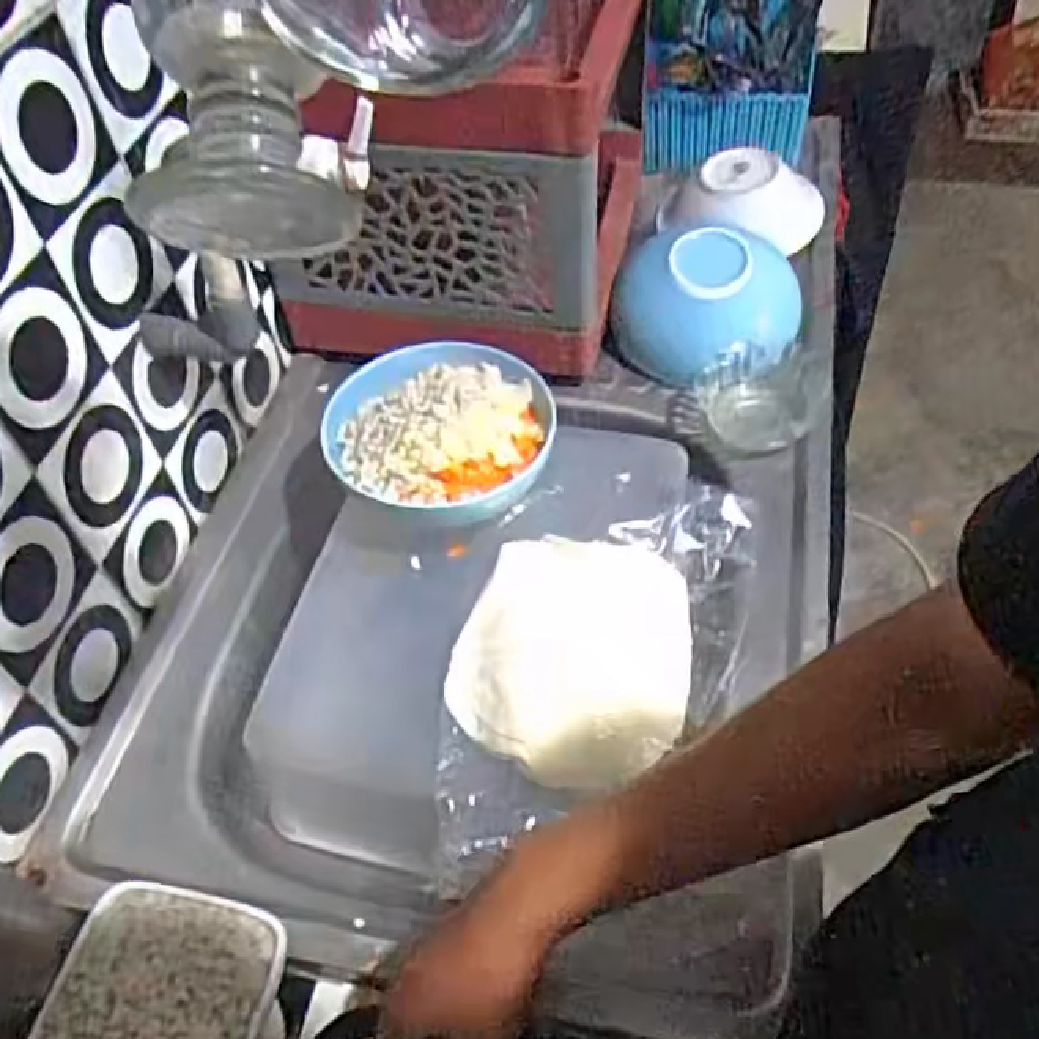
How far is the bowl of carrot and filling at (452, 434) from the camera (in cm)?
75.7
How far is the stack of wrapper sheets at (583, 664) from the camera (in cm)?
66.9
